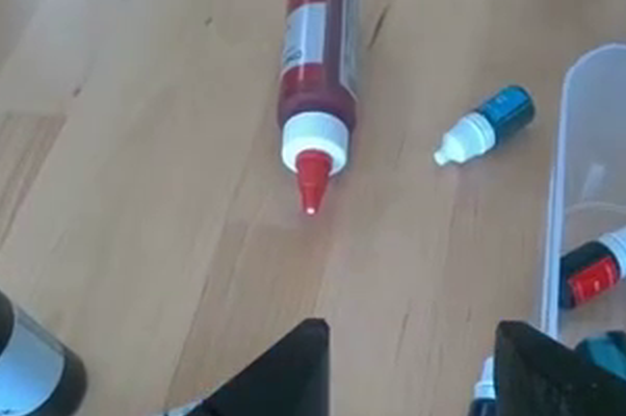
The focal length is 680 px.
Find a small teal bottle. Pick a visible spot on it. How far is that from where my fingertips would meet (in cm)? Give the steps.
Where the fingertips would meet: at (414, 373), depth ≈ 10.9 cm
Small teal bottle: at (504, 113), depth ≈ 28.9 cm
Forward = object depth - fingertip depth = 28.9 - 10.9 = 18.0 cm
Right of the fingertips ≈ 5.6 cm
Down from the fingertips ≈ -8.0 cm
Straight-line distance = √(forward² + right² + down²) = √(18.0² + 5.6² + (-8.0)²) = 20.5 cm
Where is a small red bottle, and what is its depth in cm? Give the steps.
Position in the image: (319, 71)
Opposite edges: (281, 89), (356, 96)
Span in the image = √((356 - 281)² + (96 - 89)²) = 75 px
Actual span ≈ 3.2 cm
Depth = focal length × actual span / span in the image = 680 × 3.2 / 75 = 29.0 cm
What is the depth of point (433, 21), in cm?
34.2
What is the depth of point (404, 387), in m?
0.251
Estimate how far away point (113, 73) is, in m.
0.337
